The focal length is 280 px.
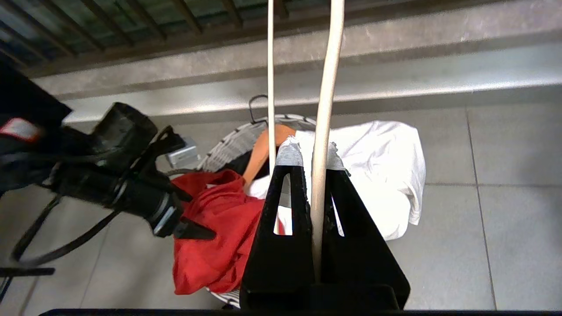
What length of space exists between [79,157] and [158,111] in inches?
36.94

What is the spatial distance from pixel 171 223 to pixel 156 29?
2.220 ft

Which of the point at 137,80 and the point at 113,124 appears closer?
the point at 113,124

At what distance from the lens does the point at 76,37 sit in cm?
91.4

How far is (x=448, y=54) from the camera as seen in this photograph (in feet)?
2.095

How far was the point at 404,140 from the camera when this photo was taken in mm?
378

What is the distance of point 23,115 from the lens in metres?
0.262

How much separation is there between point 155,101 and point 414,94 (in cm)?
92.4

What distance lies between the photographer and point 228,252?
44.3 centimetres

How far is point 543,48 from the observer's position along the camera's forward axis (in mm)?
646

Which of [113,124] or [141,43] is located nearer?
[113,124]

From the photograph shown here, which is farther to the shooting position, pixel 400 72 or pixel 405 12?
pixel 400 72

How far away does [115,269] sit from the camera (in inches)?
39.78

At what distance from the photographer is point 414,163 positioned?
1.253 feet

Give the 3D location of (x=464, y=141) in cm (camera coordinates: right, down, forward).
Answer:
(51.3, -4.7, 80.1)

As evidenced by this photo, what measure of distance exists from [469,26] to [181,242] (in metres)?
0.696

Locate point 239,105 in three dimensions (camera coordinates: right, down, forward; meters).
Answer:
(-0.158, -0.187, 1.024)
